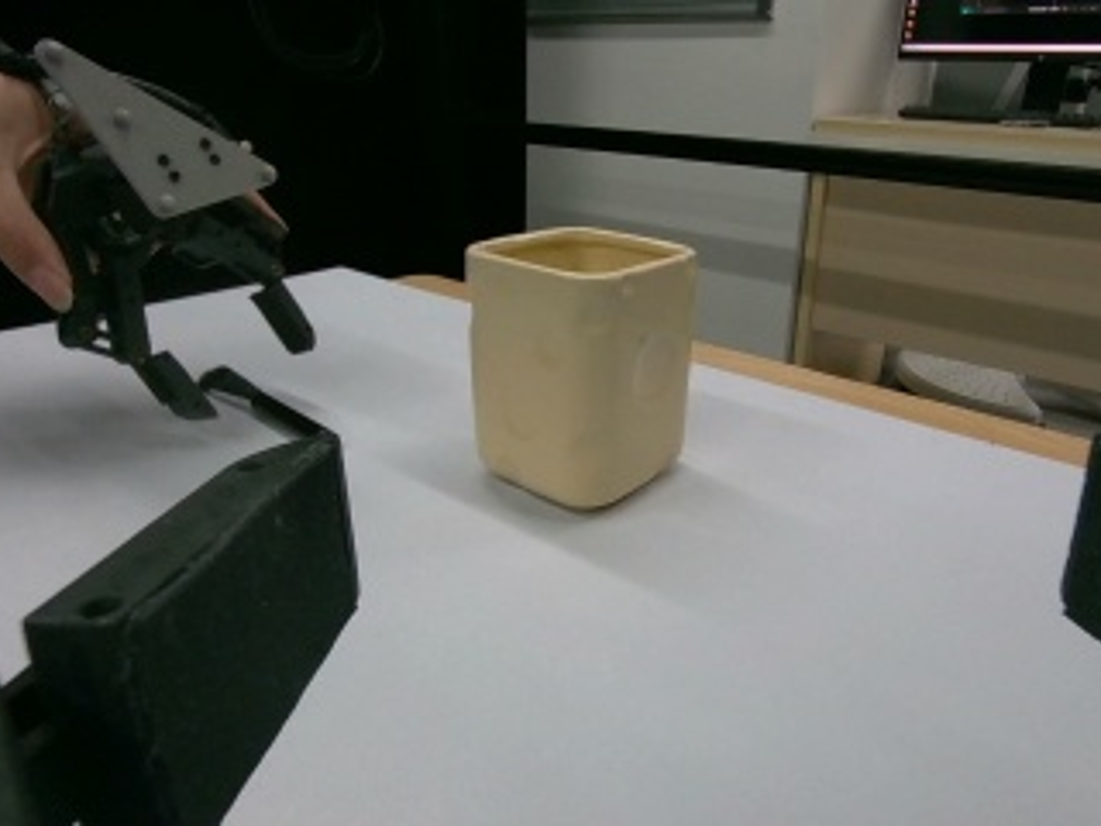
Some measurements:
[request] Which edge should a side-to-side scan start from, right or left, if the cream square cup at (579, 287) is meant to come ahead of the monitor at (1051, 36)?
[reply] left
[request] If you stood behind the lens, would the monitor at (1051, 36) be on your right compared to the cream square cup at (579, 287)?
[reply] yes
